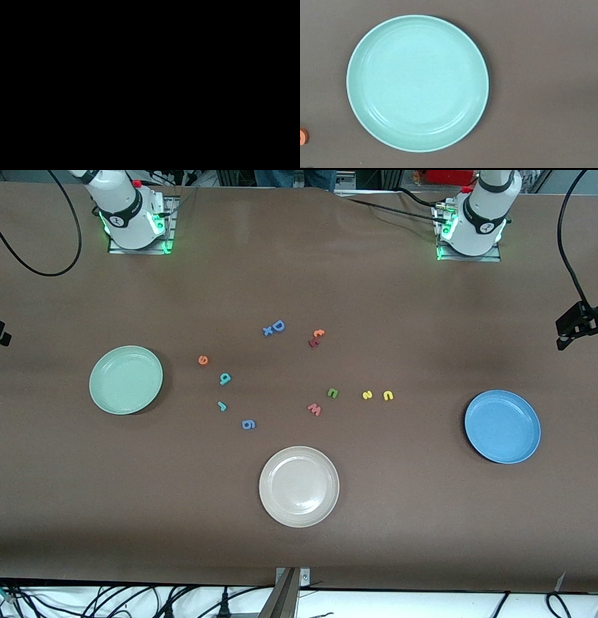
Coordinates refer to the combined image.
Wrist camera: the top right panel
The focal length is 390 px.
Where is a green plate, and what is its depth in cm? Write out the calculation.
Position in the image: (417, 84)
Opposite edges: (346, 84), (488, 84)
Size in pixels = 488 − 346 = 142 px
True size ≈ 19.9 cm
Distance = focal length × true size ÷ size in pixels = 390 × 19.9 ÷ 142 = 54.7 cm
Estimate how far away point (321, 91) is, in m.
0.576
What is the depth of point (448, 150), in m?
0.581
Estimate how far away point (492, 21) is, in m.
0.543
